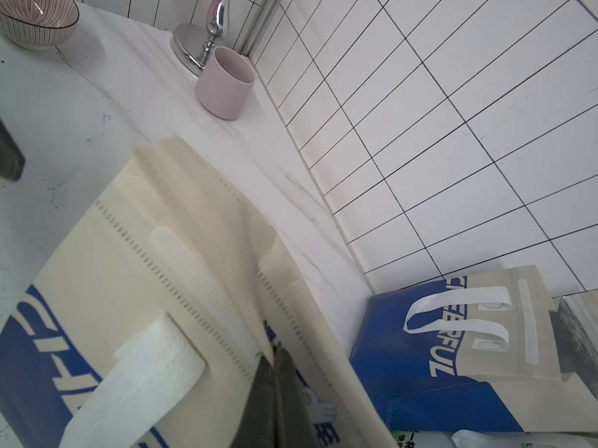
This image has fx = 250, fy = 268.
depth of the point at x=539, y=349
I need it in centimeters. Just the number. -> 29.5
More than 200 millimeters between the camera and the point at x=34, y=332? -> Nope.
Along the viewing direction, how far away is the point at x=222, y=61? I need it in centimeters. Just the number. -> 48.5
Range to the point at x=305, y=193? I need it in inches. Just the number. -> 23.0
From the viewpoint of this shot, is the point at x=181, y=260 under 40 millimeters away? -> Nope.
